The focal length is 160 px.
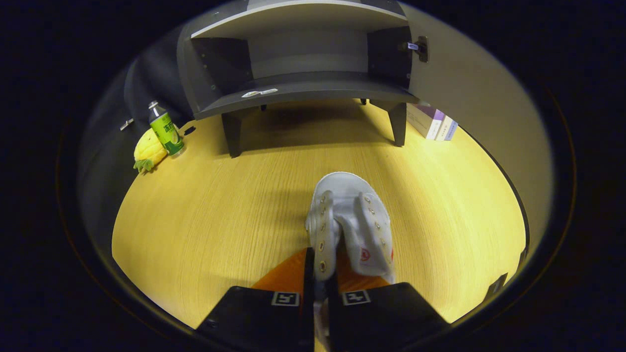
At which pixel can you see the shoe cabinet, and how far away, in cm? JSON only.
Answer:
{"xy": [299, 62], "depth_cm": 36.6}

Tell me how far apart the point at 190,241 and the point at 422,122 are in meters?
0.525

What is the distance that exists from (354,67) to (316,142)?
1.104 feet

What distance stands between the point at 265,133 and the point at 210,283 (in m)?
0.335

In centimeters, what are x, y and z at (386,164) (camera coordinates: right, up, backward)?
(12.0, 2.2, -24.7)

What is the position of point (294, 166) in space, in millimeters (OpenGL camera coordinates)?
(-30, 17, -259)

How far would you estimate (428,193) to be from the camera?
0.201 metres

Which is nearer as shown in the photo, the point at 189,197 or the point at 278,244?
the point at 278,244

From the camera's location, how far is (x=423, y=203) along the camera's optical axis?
191mm

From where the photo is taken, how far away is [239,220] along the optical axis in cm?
20.0

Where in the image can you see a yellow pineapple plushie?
[147, 154]

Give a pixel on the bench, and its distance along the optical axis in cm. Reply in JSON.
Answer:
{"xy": [210, 215], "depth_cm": 20.7}

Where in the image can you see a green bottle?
[165,129]

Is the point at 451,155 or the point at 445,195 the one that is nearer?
the point at 445,195

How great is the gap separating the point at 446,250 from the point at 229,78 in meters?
0.516

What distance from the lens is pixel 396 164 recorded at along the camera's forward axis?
24.5 cm

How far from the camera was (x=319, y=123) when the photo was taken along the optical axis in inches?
13.60

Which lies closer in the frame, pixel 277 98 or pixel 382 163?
pixel 277 98

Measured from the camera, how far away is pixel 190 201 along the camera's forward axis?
0.227m

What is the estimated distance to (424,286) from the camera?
0.112m

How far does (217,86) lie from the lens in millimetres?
219
